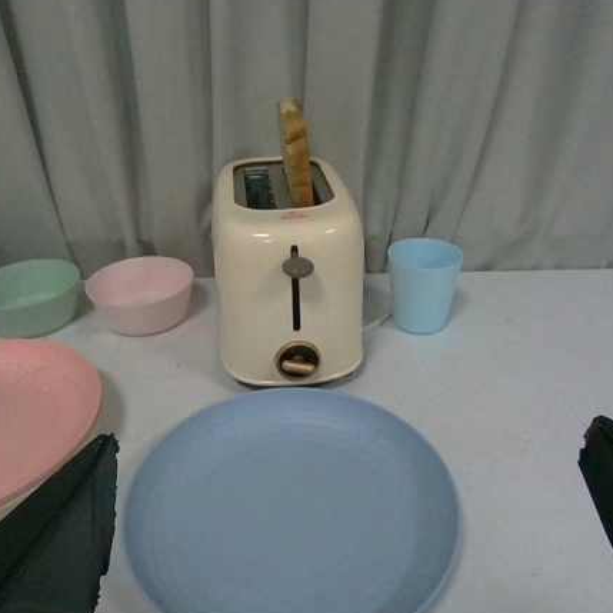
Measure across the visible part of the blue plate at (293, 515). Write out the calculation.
True size: about 21.9 cm
Edges: (125, 517), (459, 517)
Size in pixels = 459 - 125 = 334 px
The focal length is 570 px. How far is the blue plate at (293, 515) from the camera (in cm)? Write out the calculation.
Depth = focal length * true size / size in pixels = 570 * 21.9 / 334 = 37.4 cm
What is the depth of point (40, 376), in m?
0.53
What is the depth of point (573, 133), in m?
0.61
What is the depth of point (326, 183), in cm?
53.9
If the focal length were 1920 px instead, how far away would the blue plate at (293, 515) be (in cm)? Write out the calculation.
Depth = focal length * true size / size in pixels = 1920 * 21.9 / 334 = 125.9 cm
